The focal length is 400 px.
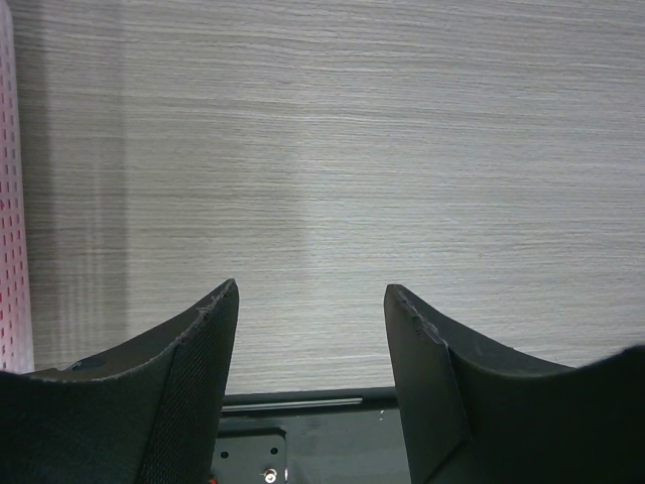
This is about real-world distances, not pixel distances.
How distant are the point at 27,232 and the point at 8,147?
0.206ft

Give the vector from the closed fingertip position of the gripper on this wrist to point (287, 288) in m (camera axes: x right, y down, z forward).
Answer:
(-0.025, 0.018, 0.169)

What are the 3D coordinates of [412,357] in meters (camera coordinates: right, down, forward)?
(0.025, 0.031, 0.109)

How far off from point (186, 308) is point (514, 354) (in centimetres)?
27.0

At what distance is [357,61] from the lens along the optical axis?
0.30m

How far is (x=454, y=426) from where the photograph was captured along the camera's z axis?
0.08m

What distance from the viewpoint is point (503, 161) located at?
333 millimetres

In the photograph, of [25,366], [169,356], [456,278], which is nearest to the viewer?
[169,356]

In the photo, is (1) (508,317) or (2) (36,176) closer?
(2) (36,176)

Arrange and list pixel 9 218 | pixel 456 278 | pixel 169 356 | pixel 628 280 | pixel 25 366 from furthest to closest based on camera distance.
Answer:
pixel 628 280 → pixel 456 278 → pixel 25 366 → pixel 9 218 → pixel 169 356

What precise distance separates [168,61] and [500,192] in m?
0.28

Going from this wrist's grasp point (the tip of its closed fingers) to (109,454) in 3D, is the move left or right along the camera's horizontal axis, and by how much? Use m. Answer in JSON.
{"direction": "left", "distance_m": 0.030}

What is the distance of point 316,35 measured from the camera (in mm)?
293

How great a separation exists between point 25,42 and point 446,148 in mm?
312

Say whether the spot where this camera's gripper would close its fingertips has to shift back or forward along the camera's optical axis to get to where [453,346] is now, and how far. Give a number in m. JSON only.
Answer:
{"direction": "back", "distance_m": 0.062}

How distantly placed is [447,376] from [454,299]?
0.28 metres

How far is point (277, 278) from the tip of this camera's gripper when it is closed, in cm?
17.0

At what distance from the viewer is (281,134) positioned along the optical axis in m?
0.30

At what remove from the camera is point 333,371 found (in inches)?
13.22

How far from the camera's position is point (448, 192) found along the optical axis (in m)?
0.33

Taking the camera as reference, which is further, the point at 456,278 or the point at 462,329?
the point at 456,278

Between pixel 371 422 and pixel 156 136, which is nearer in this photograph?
pixel 156 136

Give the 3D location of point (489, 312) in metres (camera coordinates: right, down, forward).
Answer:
(0.148, 0.061, 0.352)

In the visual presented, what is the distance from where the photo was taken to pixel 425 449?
3.85 inches

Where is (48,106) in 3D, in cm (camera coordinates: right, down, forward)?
(-19.0, -9.5, 27.0)

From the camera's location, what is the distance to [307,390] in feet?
1.10

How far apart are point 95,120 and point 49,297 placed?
134 millimetres
